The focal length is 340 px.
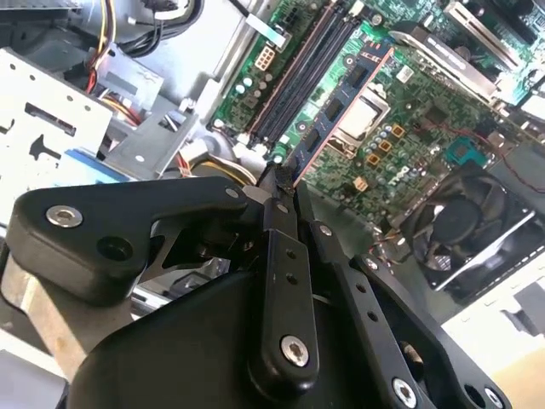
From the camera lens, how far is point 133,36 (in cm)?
31.6

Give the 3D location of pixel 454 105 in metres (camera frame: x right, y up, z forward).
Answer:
(0.181, 0.097, 0.330)

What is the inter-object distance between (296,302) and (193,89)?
0.312 meters

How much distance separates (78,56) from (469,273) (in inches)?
14.85

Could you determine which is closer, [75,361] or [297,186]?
[75,361]

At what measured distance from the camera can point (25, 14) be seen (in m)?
0.240

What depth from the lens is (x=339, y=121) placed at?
0.474 feet

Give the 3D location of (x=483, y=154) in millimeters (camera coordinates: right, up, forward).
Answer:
(207, 48, 326)

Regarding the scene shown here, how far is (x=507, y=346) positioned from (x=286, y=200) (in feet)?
1.963

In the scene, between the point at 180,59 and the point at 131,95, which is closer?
the point at 131,95

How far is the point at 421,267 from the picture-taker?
29.1cm

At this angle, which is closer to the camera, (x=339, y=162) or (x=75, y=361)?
(x=75, y=361)

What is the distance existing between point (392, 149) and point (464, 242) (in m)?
0.127

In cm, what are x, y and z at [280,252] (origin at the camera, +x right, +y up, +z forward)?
(0.2, -1.3, 9.1)

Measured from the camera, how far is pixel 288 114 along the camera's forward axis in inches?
13.05

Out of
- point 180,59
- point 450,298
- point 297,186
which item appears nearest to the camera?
point 297,186

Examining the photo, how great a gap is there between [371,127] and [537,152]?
0.141 metres

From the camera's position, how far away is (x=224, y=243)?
110 mm

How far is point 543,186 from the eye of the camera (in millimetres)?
258

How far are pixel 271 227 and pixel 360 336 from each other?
4.5cm

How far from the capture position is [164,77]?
1.104 feet

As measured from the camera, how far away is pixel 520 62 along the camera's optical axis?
0.308 meters

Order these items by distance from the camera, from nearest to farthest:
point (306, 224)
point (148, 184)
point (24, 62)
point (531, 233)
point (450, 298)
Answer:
point (148, 184), point (306, 224), point (24, 62), point (531, 233), point (450, 298)
